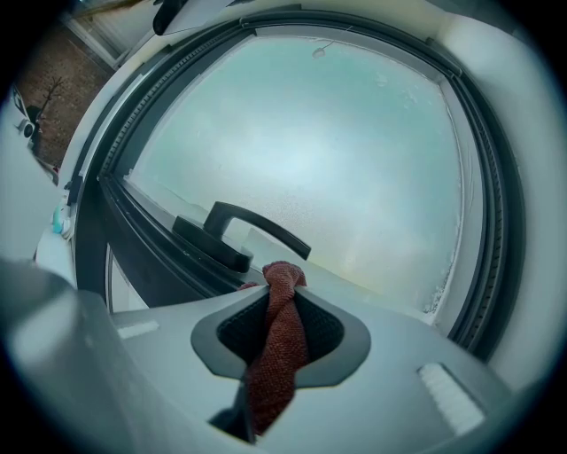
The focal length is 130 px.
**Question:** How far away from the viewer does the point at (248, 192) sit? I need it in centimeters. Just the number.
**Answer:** 18.3

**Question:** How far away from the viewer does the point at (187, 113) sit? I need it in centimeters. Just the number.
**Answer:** 23.4

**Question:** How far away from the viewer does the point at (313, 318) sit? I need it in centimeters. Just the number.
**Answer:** 7.5

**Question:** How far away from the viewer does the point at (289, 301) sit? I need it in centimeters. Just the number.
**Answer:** 9.0

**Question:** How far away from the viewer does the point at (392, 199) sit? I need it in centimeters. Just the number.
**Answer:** 15.9

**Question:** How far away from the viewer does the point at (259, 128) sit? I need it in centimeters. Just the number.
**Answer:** 19.6

